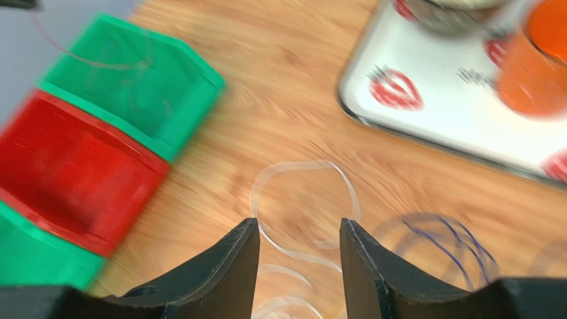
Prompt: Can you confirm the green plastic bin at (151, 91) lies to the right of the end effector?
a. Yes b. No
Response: b.

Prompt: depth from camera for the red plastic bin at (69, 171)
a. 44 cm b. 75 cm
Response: a.

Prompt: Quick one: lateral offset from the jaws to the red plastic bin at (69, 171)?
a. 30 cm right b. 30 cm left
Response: b.

